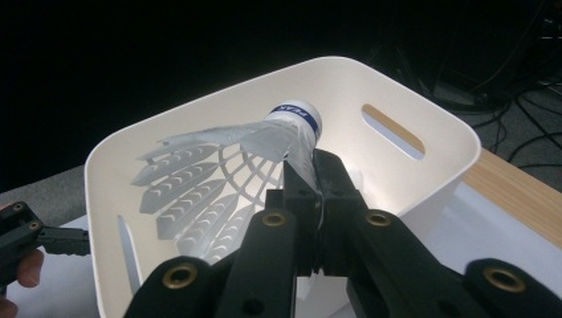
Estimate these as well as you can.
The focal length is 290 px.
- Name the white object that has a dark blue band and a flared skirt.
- It is a badminton shuttlecock.
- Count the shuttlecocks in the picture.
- There is one shuttlecock.
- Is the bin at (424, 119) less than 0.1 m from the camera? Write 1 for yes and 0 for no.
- 0
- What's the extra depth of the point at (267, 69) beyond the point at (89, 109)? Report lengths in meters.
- around 0.230 m
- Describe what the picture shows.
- A dark gripper holds a white shuttlecock over a cream-coloured plastic bin, with part of another dark device and some fingertips at the left edge and black cables in the background.
